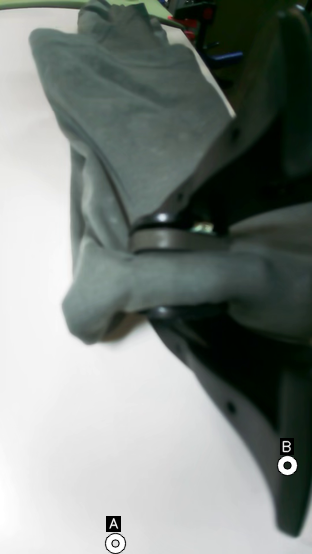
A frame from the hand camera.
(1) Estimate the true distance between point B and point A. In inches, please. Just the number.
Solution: 3.2
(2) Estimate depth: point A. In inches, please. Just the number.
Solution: 3.2
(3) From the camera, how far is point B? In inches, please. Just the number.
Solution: 1.7
